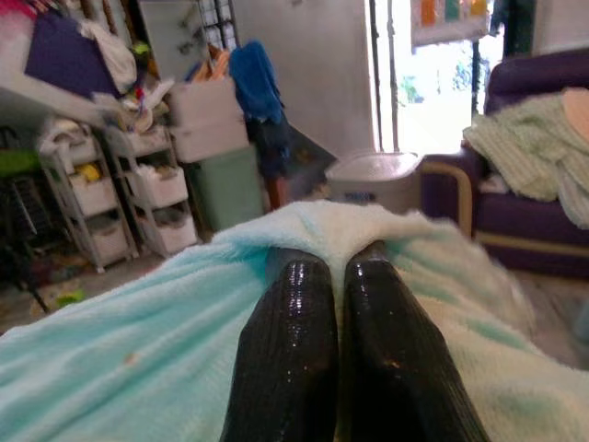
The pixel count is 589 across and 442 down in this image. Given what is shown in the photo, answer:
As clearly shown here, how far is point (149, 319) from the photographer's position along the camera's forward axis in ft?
0.364

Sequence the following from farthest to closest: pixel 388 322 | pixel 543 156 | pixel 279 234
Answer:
pixel 543 156
pixel 279 234
pixel 388 322

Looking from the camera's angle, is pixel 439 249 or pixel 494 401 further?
pixel 439 249

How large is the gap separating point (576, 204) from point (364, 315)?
1.533 m

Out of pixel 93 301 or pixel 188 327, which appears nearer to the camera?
pixel 188 327

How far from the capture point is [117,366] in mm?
101

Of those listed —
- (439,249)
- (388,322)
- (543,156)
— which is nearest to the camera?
(388,322)

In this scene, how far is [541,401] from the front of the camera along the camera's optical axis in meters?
0.074

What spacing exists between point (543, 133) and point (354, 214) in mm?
1647

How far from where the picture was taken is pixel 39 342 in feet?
0.385

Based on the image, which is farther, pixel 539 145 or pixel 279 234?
pixel 539 145

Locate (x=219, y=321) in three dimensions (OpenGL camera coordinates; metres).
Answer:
(-0.022, -0.030, -0.107)

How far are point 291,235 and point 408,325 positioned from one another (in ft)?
0.136

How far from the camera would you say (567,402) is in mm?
73

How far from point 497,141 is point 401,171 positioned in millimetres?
561

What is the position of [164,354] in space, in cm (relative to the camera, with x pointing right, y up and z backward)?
(-3.5, -3.6, -10.0)

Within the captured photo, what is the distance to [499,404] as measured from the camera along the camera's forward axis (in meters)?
0.078

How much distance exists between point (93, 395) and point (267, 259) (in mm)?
58

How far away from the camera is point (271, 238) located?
10.4 cm

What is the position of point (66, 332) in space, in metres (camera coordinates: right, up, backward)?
(-0.072, -0.036, -0.118)

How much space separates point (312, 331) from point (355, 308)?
12 mm

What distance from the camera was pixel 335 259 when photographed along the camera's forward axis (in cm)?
9.0

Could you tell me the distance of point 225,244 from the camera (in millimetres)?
124
